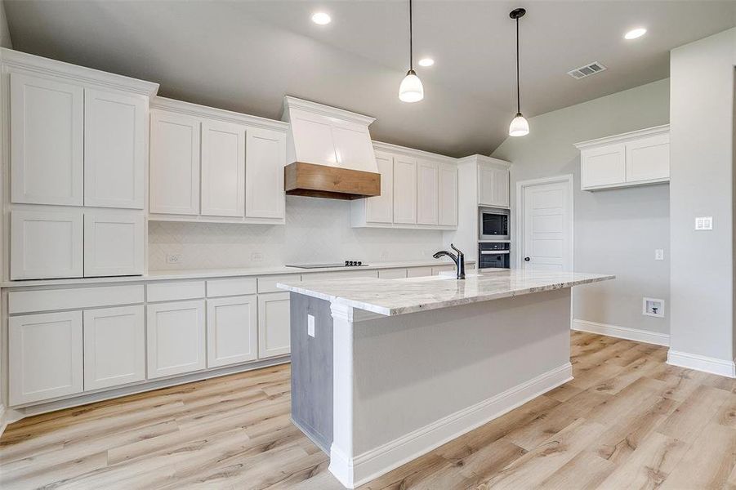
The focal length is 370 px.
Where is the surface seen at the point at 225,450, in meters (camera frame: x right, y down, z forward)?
(-0.81, 1.18, 2.14)

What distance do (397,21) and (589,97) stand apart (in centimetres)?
303

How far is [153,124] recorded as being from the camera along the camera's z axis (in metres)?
3.22

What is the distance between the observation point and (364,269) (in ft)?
13.8

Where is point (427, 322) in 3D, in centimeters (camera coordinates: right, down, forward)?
(34, 45, 215)

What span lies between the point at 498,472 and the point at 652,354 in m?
3.10

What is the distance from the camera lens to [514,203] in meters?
5.73

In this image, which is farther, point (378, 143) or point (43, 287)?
point (378, 143)

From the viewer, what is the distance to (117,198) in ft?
9.30

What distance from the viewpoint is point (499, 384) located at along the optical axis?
259cm

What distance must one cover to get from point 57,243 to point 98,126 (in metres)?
0.90

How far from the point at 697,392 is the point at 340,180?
3.59 meters

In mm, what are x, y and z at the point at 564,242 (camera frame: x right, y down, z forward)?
(2703, -28, 5129)

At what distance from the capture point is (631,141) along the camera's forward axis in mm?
4168

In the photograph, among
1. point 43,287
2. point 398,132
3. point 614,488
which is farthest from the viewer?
point 398,132

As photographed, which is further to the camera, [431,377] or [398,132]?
[398,132]

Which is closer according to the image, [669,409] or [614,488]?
[614,488]

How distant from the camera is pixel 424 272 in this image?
4883mm

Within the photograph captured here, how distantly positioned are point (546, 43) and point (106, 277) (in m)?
4.29

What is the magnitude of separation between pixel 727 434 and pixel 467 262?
3.25 metres

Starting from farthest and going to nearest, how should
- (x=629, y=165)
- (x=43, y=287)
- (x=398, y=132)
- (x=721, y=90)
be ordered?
(x=398, y=132)
(x=629, y=165)
(x=721, y=90)
(x=43, y=287)

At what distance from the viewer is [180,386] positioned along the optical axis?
10.3 feet

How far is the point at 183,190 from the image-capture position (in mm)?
3383
